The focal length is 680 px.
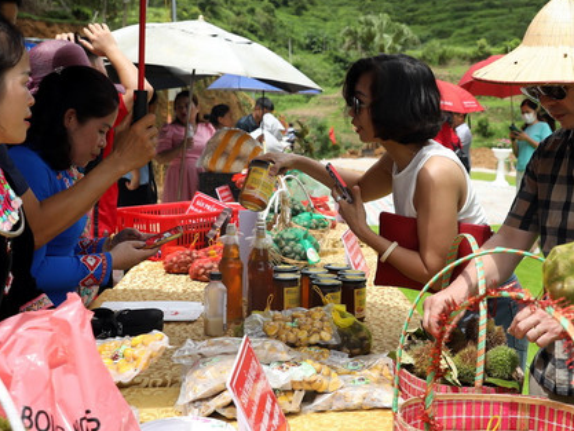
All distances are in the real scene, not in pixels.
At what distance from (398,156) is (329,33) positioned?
201ft

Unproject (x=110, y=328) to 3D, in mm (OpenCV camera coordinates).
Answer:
(-645, 420, 2641)

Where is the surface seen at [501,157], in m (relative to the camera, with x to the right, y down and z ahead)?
(5.56, -1.50, 17.04)

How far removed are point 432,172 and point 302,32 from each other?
61.2 m

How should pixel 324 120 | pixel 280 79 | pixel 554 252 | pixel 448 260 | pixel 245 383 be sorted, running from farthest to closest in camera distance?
pixel 324 120
pixel 280 79
pixel 448 260
pixel 245 383
pixel 554 252

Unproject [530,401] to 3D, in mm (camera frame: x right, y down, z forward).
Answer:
(626, 479, 1683)

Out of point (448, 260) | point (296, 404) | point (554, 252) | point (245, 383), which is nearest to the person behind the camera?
point (554, 252)

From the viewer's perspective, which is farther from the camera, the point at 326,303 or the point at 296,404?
the point at 326,303

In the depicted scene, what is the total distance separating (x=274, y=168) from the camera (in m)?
3.47

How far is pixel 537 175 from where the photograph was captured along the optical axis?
86.1 inches

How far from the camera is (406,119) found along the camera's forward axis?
2.64m

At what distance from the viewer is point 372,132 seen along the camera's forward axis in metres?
2.72

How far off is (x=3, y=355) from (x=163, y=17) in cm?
4042

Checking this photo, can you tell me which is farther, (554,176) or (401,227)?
(401,227)

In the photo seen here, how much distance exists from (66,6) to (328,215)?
14957mm

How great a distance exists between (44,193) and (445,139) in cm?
556

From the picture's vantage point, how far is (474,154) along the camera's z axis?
26128 millimetres

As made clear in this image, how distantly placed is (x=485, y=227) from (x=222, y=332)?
1.12 meters

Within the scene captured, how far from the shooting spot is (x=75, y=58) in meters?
3.33

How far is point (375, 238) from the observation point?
107 inches

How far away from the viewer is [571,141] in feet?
6.86

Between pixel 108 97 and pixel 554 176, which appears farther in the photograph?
pixel 108 97

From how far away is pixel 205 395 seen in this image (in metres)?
2.07
